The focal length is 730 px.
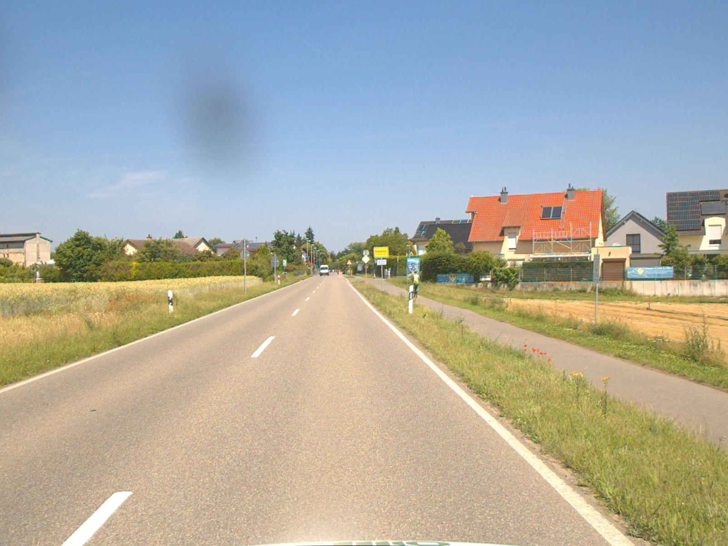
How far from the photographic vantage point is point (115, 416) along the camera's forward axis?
779 cm

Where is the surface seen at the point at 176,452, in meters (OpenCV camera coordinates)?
(-1.56, 1.42, 6.08)

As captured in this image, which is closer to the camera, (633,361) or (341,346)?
(341,346)

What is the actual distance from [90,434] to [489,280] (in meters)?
69.7

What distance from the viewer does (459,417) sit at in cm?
764

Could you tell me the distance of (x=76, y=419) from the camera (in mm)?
7738

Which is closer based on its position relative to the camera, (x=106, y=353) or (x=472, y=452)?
(x=472, y=452)

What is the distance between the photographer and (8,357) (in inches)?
499

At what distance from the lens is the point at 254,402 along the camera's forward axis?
8.50m

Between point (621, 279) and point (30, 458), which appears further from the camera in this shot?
point (621, 279)

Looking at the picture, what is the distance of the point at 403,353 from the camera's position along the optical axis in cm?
1359

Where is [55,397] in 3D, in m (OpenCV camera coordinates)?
(-3.86, 1.49, 9.14)

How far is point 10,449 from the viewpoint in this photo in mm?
6391

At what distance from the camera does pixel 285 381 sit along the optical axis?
393 inches

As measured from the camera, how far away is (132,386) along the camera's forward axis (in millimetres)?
9813

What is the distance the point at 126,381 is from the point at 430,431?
5242mm

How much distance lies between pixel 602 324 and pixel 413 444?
16.5 meters

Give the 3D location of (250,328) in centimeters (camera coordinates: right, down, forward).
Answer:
(-294, 137, 1904)

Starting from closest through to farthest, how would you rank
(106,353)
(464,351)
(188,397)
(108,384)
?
1. (188,397)
2. (108,384)
3. (464,351)
4. (106,353)

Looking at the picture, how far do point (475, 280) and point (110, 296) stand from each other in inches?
1976

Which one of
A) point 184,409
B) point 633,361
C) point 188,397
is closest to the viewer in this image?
point 184,409

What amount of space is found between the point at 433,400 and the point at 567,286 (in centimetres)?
6594

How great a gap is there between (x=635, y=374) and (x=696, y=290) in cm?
5930
